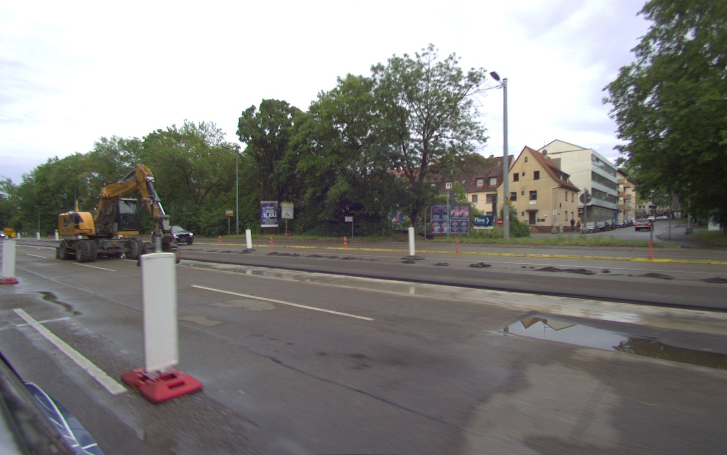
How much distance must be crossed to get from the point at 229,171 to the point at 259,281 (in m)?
52.1

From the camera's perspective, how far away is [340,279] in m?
11.3

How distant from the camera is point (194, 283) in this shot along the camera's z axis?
35.5 ft

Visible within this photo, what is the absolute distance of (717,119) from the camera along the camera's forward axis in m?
23.5

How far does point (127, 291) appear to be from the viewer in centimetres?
969

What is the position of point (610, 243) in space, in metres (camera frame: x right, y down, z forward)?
(12.78, 0.87, 19.12)

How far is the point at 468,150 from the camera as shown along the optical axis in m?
35.1

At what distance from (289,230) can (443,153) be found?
20275mm

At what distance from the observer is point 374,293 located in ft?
111

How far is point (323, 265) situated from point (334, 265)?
423mm

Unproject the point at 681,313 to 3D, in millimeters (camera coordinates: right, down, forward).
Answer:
(5319, 1394, 6213)

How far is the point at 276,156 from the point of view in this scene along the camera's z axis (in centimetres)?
4024

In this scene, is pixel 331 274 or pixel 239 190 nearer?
pixel 331 274

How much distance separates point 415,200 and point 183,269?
65.0 feet

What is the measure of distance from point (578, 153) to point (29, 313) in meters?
80.3

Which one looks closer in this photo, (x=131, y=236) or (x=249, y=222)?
(x=131, y=236)

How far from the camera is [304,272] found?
13097 mm

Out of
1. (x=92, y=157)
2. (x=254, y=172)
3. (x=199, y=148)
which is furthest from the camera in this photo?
(x=92, y=157)

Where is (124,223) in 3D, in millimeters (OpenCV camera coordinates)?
(-12365, -130, 20008)

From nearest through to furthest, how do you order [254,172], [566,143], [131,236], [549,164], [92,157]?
[131,236] < [254,172] < [549,164] < [92,157] < [566,143]

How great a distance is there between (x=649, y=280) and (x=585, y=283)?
5.27 feet

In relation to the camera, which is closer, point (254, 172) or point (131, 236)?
point (131, 236)

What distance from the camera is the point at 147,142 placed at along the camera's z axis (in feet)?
187
